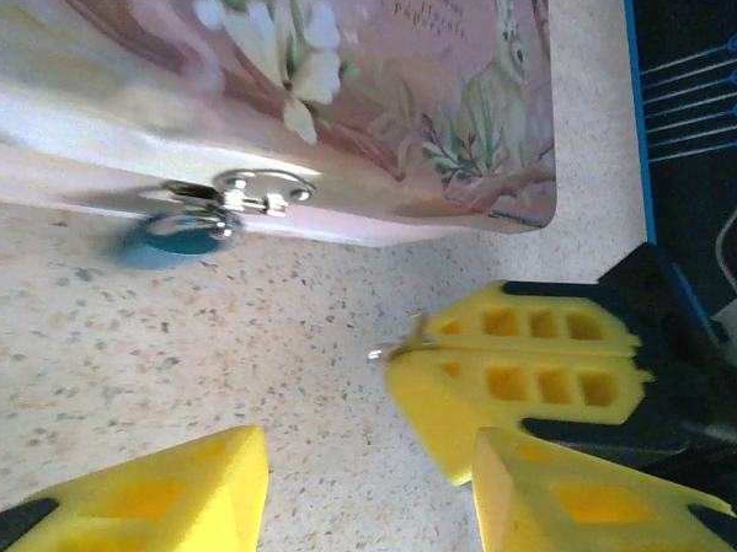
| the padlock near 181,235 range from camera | 5 inches. |
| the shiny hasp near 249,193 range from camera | 4 inches. |
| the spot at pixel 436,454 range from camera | 5 inches. |
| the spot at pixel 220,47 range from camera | 3 inches. |
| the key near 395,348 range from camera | 5 inches. |
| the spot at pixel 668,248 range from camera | 24 inches. |
